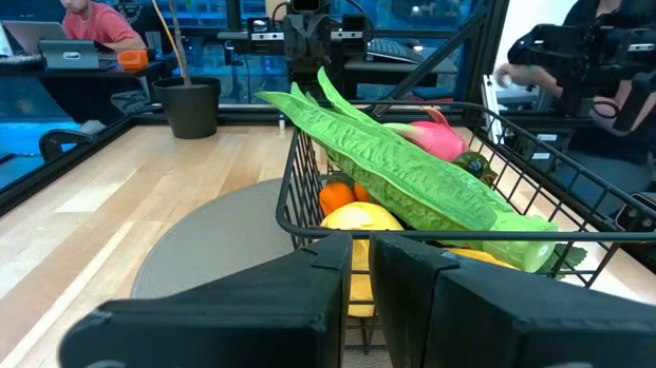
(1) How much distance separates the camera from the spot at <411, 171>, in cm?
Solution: 25.7cm
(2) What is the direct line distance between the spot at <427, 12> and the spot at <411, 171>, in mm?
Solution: 2760mm
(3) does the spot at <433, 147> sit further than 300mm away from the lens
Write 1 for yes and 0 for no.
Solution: 1
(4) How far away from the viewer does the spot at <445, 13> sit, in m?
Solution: 2.602m
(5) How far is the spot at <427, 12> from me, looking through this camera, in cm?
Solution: 259.3cm
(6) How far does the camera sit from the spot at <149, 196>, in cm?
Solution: 49.0cm
